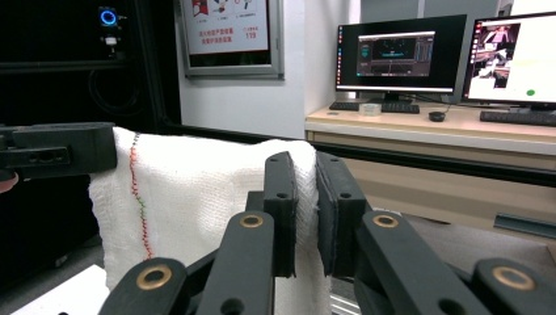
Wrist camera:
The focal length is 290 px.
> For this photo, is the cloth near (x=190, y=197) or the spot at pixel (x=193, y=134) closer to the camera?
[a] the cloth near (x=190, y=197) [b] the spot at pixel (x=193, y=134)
a
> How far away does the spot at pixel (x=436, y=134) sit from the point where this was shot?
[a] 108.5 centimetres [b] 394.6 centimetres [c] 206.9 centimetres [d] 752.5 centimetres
a
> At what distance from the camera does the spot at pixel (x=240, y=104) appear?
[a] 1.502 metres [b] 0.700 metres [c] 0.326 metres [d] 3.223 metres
a
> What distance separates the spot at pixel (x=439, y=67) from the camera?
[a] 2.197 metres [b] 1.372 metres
b
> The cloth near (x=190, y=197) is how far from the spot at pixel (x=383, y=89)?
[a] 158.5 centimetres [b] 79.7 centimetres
a
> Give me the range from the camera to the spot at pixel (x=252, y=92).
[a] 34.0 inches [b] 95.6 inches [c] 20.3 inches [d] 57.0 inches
d
